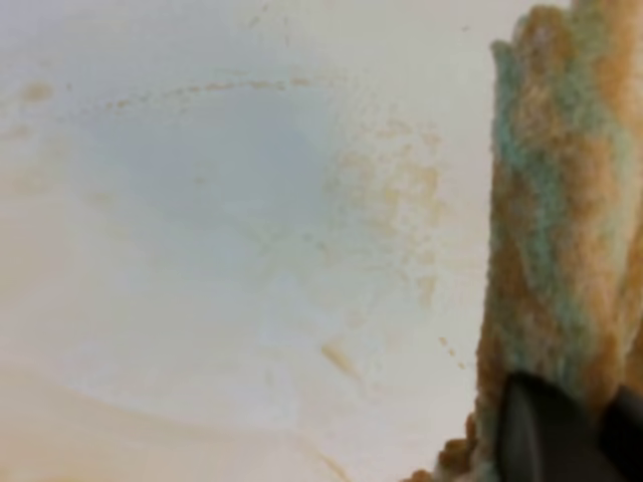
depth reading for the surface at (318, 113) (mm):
323
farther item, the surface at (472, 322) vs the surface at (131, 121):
surface at (131, 121)
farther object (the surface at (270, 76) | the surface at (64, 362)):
surface at (270, 76)
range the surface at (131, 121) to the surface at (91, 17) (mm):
84
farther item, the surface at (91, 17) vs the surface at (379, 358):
surface at (91, 17)
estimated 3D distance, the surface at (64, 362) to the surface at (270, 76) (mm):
181
